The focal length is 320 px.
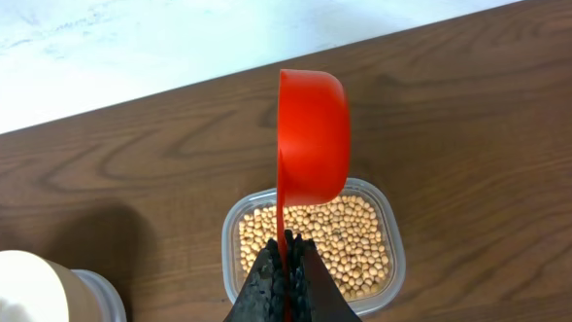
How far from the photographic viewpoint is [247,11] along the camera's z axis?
37.4 cm

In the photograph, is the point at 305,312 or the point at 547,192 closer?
the point at 305,312

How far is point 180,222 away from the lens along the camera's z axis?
0.386 m

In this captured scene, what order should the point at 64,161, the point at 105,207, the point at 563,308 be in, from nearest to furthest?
the point at 563,308 → the point at 105,207 → the point at 64,161

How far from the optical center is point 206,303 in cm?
34.4

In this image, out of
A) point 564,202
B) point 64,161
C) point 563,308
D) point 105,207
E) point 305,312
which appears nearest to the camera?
point 305,312

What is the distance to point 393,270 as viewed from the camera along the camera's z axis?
269 millimetres

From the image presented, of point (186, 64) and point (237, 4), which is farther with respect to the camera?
point (186, 64)

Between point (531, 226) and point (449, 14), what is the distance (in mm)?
295

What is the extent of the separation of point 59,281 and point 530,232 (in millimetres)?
454

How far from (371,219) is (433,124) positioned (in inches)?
6.52

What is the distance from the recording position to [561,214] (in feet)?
1.082

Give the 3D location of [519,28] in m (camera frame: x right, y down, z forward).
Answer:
(0.314, -0.178, 0.426)

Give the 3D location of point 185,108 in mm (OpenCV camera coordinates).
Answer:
(-147, -76, 454)

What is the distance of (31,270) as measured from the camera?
1.029 feet

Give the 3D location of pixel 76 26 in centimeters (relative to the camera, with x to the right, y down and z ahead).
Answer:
(-23.9, -15.3, 34.9)

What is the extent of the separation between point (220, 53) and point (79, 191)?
0.273 m

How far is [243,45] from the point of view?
421 mm

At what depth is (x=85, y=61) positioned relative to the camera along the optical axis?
1.293ft

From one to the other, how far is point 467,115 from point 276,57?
262 mm

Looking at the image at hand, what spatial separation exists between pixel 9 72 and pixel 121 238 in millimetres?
254

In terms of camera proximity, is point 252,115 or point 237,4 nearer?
point 237,4

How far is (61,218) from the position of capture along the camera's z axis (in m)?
0.414
